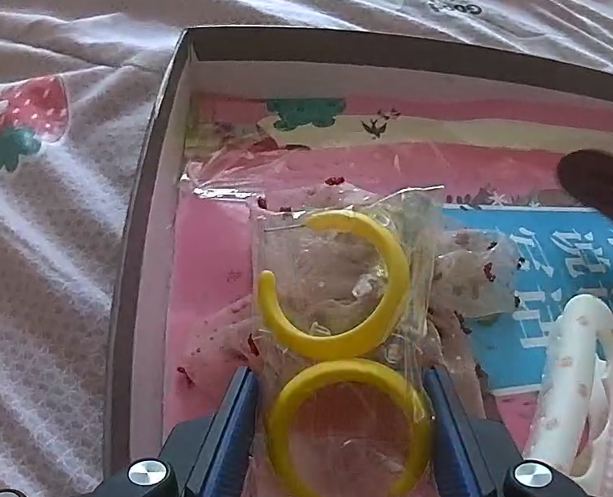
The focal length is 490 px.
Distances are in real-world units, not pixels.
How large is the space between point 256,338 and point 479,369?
76 mm

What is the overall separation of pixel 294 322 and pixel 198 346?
4.0 centimetres

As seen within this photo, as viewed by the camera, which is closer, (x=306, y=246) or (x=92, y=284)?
(x=306, y=246)

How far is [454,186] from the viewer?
0.205 m

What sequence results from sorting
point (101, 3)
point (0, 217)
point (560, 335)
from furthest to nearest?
point (101, 3), point (0, 217), point (560, 335)

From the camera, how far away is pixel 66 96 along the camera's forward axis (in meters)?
0.213

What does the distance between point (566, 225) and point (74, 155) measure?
0.706 ft

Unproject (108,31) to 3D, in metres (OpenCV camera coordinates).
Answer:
(-0.119, -0.129, 0.257)

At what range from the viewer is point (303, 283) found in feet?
0.400

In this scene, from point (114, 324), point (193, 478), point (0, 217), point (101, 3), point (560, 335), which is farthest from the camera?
point (101, 3)

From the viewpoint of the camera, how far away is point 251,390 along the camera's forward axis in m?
0.106

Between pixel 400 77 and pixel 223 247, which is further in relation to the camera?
pixel 400 77

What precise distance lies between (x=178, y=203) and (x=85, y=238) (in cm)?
3.7

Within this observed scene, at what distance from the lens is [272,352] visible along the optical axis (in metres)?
0.114

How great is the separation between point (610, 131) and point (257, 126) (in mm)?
209

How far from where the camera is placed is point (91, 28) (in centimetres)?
25.9

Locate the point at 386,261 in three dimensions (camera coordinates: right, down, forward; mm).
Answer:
(18, 3, 111)

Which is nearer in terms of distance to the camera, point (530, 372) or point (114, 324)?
point (114, 324)

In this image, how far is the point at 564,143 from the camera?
0.238m

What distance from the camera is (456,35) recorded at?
12.22 inches

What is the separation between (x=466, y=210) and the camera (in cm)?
19.5

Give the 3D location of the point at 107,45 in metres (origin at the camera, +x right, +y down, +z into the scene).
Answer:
(-0.111, -0.112, 0.242)

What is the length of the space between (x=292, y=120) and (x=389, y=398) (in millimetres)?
150
